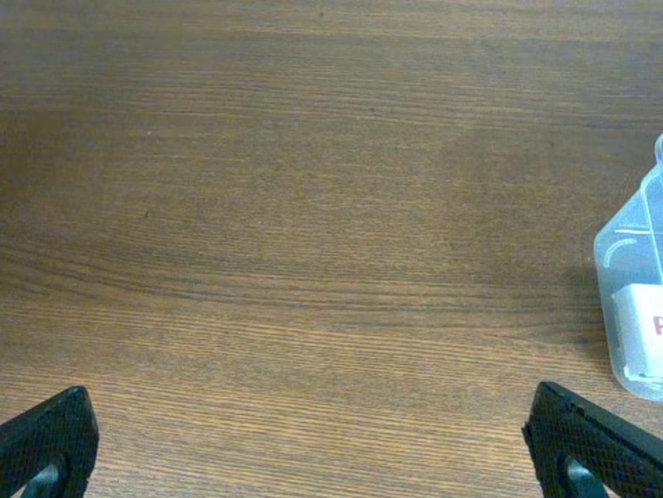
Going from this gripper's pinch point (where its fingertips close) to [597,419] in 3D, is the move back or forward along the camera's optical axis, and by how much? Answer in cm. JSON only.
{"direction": "back", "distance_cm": 1.9}

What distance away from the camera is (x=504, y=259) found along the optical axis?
31.1 centimetres

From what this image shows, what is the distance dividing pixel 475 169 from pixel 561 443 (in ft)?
0.938

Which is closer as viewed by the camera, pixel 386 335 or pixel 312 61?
pixel 386 335

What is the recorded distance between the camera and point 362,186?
0.341 meters

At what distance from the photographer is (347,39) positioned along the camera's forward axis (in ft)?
1.363

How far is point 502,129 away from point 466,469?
0.252m

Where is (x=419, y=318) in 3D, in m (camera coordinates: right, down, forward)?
(0.057, 0.045, 0.294)

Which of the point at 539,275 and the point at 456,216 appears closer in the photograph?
the point at 539,275

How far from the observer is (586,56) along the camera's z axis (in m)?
0.397

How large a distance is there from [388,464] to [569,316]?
0.149 m

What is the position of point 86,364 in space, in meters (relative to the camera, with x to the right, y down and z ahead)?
(-0.160, 0.075, 0.286)

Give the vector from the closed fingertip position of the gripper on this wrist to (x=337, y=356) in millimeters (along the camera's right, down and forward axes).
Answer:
(8, 34, 189)

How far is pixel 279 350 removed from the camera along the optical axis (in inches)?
11.31

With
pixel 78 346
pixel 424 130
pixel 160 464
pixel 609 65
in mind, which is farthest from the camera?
pixel 609 65

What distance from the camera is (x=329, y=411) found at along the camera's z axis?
0.270 meters

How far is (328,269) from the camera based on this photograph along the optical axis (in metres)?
0.312

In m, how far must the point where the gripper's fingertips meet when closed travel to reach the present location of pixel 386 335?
0.200

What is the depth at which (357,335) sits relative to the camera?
0.290 metres

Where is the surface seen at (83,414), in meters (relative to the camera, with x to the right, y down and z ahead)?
(-0.050, 0.034, 0.089)

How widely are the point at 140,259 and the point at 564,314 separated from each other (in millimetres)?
292

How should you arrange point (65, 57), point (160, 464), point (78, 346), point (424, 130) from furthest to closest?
point (65, 57) > point (424, 130) > point (78, 346) > point (160, 464)

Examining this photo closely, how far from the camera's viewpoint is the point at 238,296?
30.5cm

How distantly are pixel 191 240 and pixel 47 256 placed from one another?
10.8cm

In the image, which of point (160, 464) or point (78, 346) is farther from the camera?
point (78, 346)

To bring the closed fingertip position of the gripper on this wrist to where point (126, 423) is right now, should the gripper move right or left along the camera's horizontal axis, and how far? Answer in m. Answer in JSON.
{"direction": "left", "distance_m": 0.122}

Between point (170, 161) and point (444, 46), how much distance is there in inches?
10.30
